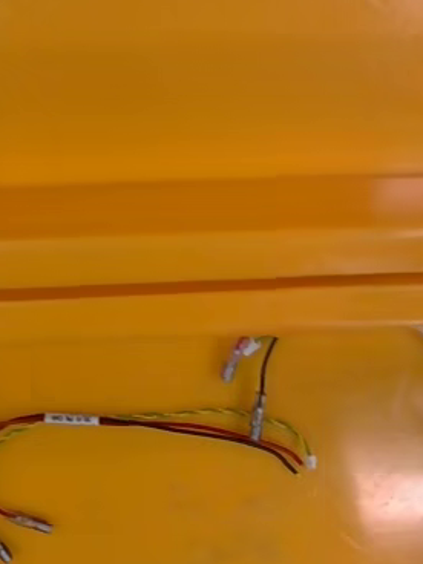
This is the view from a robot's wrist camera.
Let me know the depth of pixel [184, 432]. approximately 270 millimetres
What is the depth value of pixel [198, 380]? approximately 264 millimetres
How far away from the viewer does pixel [299, 466] sit? approximately 285 millimetres
Work out how far pixel [72, 321] is from the camera's viewpoint. approximately 181 millimetres
